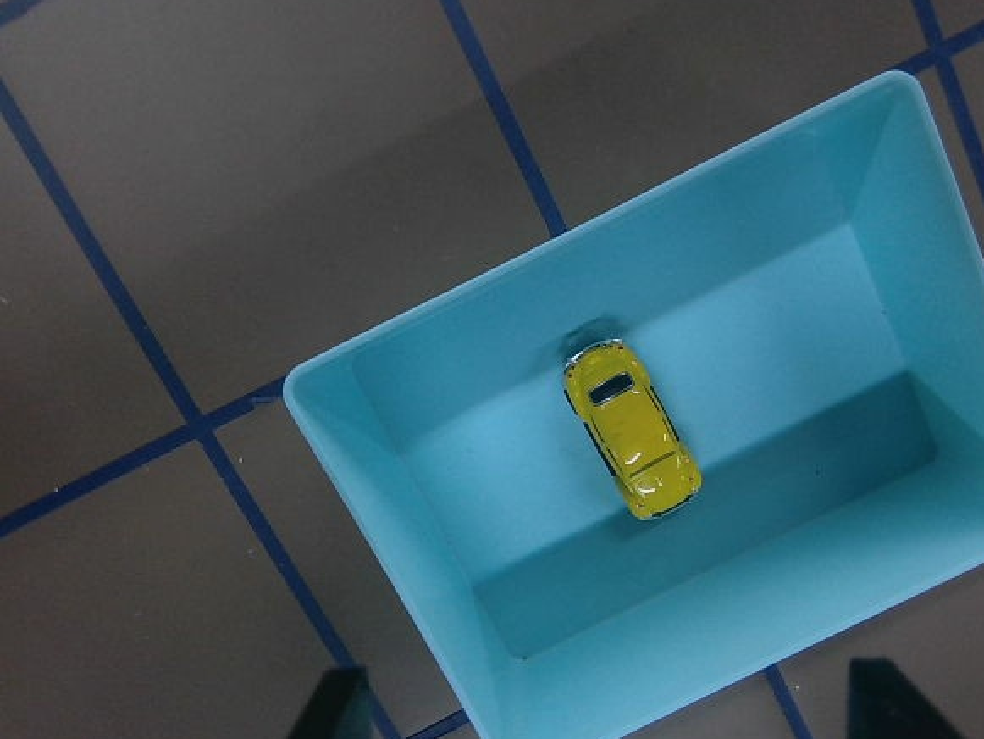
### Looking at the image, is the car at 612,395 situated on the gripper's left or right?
right

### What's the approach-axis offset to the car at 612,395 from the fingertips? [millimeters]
287 mm

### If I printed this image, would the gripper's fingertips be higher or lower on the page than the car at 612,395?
lower

